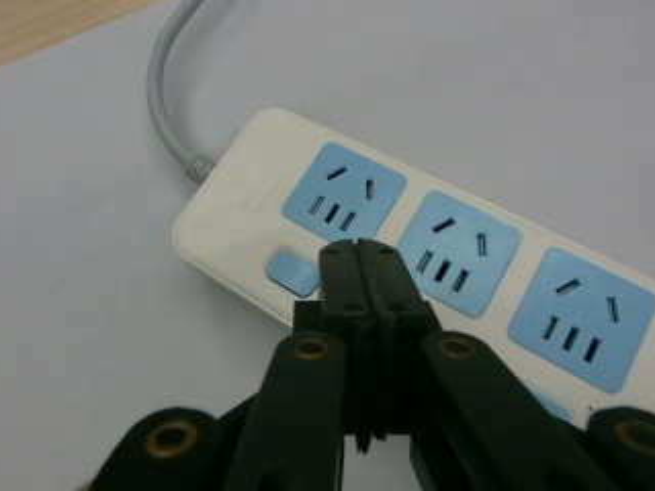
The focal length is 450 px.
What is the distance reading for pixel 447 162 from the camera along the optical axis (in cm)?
19.0

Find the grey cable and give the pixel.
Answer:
(158, 91)

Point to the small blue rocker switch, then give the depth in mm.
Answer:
(293, 273), 151 mm

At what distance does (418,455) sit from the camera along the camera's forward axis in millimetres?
77

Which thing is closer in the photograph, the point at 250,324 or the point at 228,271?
the point at 228,271

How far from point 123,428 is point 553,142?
0.21 meters

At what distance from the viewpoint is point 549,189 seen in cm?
18.1

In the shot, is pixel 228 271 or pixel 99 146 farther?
pixel 99 146

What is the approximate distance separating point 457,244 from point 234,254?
76mm

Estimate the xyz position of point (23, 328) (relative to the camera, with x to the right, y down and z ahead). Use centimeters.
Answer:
(-13.1, 3.6, 18.8)

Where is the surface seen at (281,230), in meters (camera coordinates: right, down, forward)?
(-0.016, -0.005, 0.157)

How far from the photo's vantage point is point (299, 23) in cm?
22.7

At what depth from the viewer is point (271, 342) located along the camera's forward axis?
173 mm

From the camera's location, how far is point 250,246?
0.16 meters

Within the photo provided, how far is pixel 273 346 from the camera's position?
0.567 ft

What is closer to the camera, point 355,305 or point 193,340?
point 355,305

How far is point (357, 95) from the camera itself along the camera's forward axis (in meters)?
0.21

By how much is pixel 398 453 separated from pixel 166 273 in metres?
0.12

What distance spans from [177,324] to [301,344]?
0.12m
